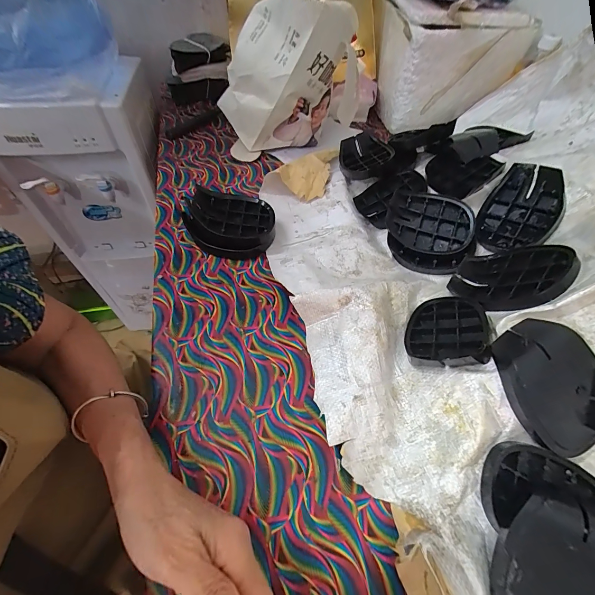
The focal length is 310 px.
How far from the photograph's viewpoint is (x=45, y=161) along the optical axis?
63.5cm

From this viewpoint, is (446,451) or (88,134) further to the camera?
(88,134)

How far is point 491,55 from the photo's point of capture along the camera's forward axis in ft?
2.032

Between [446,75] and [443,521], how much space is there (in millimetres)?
767

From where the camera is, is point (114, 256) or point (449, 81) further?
point (114, 256)

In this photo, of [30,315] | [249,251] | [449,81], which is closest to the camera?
[30,315]

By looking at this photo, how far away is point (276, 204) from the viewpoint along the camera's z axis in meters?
0.527

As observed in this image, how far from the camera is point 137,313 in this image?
40.55 inches

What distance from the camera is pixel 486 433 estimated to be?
286 millimetres

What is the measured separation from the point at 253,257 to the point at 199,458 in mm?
270

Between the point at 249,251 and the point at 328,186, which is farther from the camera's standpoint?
the point at 328,186

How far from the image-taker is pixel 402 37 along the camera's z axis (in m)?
0.617

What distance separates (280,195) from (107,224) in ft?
1.686

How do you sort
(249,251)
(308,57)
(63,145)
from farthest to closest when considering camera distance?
1. (63,145)
2. (308,57)
3. (249,251)

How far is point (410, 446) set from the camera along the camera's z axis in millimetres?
313

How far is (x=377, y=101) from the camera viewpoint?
74.9cm

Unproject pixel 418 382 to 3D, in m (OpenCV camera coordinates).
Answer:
(0.135, 0.095, 0.342)

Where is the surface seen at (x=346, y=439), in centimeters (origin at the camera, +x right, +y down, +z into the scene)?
(4.9, 14.0, 30.3)

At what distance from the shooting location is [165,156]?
622mm

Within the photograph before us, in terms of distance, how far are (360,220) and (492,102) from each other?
44.2cm

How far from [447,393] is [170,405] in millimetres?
292

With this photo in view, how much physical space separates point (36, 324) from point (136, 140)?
1.579 feet

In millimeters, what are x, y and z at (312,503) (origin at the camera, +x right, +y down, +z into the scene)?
(14, 193, 288)
